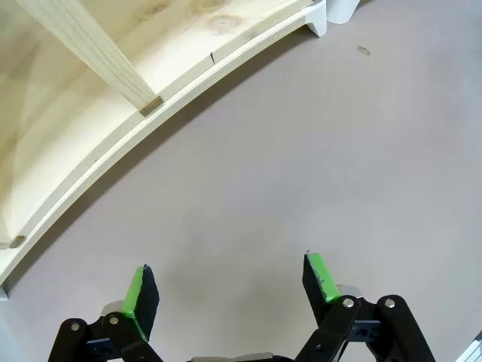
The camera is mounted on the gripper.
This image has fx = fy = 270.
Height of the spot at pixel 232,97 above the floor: 0 mm
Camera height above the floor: 244 mm
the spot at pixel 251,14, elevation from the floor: 69 mm
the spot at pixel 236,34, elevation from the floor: 68 mm
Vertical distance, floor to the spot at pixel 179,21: 69 mm
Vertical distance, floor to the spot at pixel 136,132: 52 mm
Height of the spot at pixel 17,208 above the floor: 68 mm
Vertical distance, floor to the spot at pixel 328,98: 0 mm
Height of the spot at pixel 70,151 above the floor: 67 mm
